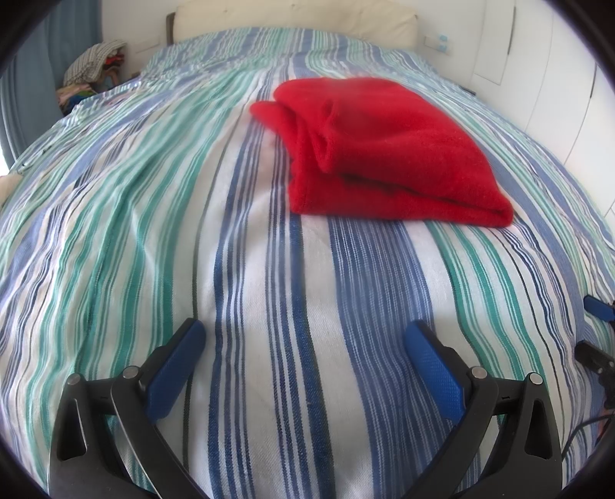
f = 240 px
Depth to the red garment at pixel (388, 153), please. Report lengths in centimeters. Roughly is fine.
Approximately 11 cm.
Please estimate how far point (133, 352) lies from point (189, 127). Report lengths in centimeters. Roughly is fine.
Approximately 22 cm.
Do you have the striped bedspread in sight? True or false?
True.
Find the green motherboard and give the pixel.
Not in view.
